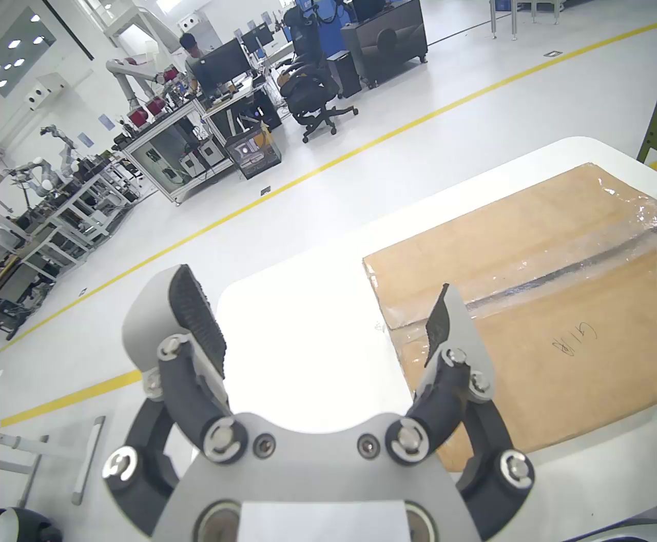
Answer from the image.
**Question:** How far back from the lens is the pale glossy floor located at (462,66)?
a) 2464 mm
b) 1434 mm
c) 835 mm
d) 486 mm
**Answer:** a

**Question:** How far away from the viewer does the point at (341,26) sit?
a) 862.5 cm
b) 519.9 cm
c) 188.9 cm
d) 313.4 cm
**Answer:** d

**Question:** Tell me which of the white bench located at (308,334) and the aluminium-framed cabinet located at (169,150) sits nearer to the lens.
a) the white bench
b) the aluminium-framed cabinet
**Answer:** a

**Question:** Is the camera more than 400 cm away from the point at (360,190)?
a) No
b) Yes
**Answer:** a

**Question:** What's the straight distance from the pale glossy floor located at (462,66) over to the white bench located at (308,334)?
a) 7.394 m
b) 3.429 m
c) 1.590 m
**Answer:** b

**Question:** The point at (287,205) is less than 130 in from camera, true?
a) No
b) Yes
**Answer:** b

